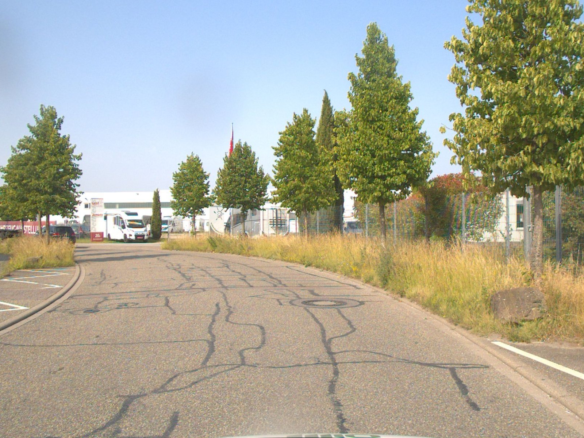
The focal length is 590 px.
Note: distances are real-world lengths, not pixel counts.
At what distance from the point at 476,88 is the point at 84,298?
8.78 m

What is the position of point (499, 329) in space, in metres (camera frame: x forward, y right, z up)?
(7.66, 2.71, -1.37)

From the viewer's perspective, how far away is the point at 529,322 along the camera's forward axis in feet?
24.7

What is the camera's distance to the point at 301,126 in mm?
23724

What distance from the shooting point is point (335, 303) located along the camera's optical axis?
10.8 meters

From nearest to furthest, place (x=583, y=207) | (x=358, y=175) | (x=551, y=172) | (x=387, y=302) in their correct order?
(x=551, y=172), (x=387, y=302), (x=583, y=207), (x=358, y=175)

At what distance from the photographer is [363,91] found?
16292mm

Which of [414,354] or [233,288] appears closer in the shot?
[414,354]

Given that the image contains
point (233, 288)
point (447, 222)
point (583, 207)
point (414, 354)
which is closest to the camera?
point (414, 354)

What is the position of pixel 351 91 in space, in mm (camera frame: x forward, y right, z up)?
(16501, 1674, 3407)

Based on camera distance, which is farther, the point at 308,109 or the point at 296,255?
the point at 308,109

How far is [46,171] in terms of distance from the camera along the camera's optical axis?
22.6 meters

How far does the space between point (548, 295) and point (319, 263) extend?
38.3 feet

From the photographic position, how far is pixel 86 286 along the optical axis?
580 inches

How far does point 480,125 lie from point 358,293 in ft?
16.1

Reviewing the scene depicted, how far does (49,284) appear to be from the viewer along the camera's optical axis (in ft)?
48.5

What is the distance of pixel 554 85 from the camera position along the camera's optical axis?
8.27m

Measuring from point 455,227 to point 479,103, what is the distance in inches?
401

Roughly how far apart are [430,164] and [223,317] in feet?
28.0

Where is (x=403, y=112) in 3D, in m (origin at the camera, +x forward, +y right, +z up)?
(15.90, 3.03, 2.73)

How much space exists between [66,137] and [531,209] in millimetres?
18308

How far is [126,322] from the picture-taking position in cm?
916

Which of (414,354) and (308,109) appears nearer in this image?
(414,354)
